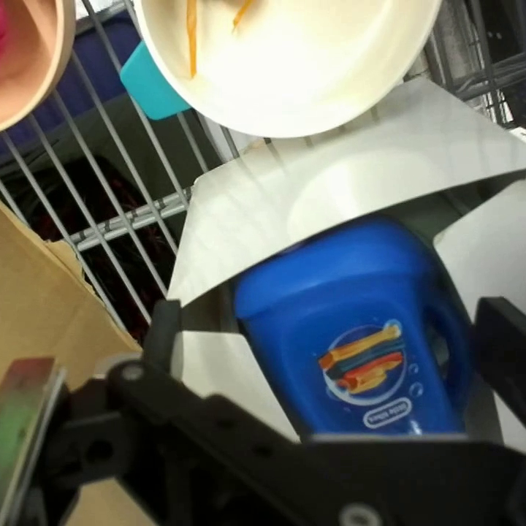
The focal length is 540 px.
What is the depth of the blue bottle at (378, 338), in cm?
19.2
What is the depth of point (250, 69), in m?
0.275
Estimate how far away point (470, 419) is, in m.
0.200
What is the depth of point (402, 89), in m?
0.268
